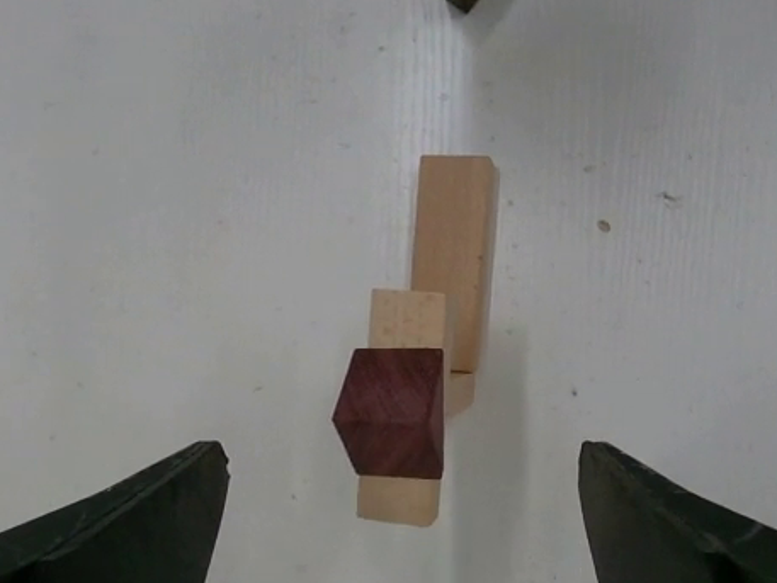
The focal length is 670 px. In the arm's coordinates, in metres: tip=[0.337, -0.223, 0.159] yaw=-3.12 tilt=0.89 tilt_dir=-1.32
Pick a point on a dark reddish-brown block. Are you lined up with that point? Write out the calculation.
Dark reddish-brown block: pixel (390, 410)
Going straight down, the gripper lands at: (501, 411)
Error right in the picture ≈ -0.017 m
Error up in the picture ≈ 0.007 m
Picture right, in the arm's axes = (cos(yaw), sin(yaw)) = (cos(-3.12), sin(-3.12)) = (-1.000, -0.022)
Picture up, in the arm's axes = (-sin(yaw), cos(yaw)) = (0.022, -1.000)
Move = error right × picture right + error up × picture up = -0.017 × (-1.000, -0.022) + 0.007 × (0.022, -1.000) = (0.017, -0.007) m
Goal = tip + move = (0.337, -0.223) + (0.017, -0.007) = (0.354, -0.230) m
Distance to move = √(0.017² + (-0.007)²) = 0.018 m
Lined up (within 0.02 m)? 0.018 < 0.02, so yes
